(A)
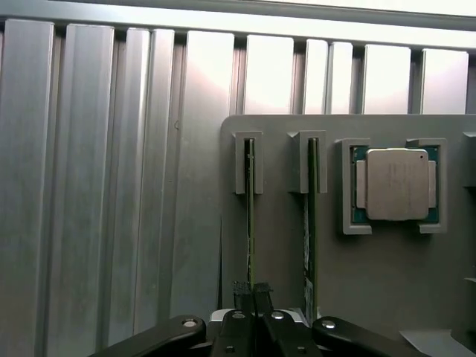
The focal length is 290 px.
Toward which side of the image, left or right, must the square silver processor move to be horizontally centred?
left
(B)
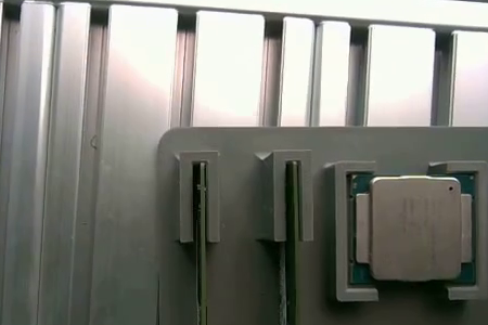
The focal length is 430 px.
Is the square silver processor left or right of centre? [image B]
right
